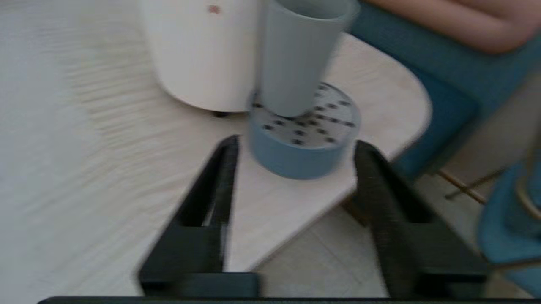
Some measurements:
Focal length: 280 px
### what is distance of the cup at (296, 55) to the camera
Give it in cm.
around 23.1 cm

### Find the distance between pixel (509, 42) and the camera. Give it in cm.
around 84.2 cm

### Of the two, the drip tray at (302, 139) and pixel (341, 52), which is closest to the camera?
the drip tray at (302, 139)

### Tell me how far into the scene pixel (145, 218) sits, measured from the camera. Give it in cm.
around 26.2 cm

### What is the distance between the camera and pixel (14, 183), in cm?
around 27.3 cm

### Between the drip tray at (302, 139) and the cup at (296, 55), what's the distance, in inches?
around 3.3 in

